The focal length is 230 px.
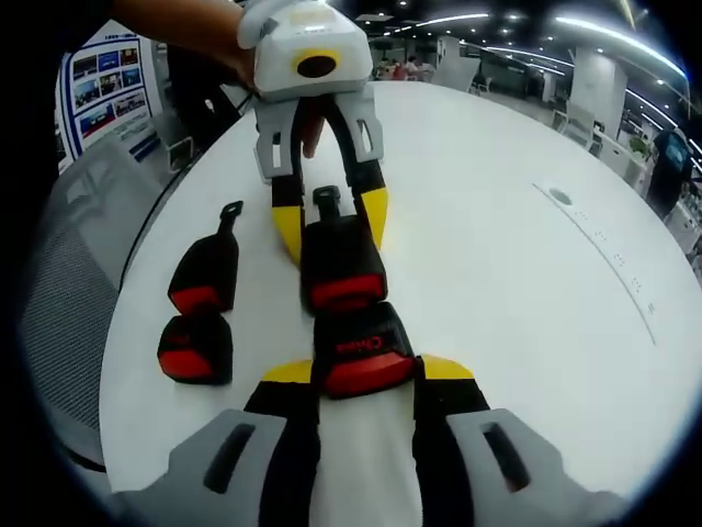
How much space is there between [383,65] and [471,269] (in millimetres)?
5004

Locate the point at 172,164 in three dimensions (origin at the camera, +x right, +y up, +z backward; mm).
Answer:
(-1521, 780, -1310)

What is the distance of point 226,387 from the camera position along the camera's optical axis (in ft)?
0.370

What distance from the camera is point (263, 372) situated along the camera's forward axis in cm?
12.1

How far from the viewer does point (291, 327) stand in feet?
0.468

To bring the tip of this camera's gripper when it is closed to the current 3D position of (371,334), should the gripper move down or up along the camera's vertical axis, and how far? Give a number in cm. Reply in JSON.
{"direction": "up", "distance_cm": 2.3}

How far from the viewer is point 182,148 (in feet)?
4.022

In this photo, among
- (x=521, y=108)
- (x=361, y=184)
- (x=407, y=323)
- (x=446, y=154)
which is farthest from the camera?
(x=521, y=108)

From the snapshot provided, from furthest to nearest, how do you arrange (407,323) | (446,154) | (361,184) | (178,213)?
(446,154) > (178,213) > (361,184) > (407,323)

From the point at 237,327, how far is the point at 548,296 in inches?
9.45

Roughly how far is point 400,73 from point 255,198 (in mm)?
4834

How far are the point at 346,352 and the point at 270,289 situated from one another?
0.087m

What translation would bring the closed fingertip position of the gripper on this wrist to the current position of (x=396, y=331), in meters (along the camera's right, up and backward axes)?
(0.015, 0.025, 0.009)

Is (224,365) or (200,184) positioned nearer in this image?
(224,365)

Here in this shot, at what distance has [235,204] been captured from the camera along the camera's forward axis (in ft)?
0.796

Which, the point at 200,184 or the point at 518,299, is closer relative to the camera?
the point at 518,299

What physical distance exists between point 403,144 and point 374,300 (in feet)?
1.016

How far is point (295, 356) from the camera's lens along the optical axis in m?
0.129

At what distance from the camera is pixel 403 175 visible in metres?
0.272

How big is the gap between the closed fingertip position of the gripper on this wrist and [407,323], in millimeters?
37

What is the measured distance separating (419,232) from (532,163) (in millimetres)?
344

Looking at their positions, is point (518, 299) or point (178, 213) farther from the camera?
point (178, 213)

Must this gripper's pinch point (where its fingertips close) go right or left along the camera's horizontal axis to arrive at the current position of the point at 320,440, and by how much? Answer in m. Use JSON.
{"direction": "left", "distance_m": 0.024}

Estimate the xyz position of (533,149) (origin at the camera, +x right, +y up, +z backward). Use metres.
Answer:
(0.398, 0.252, -0.376)

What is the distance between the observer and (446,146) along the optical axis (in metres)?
0.346

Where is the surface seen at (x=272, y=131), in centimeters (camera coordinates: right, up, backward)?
(-6.2, 9.2, -14.0)

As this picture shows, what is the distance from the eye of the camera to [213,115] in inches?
30.57
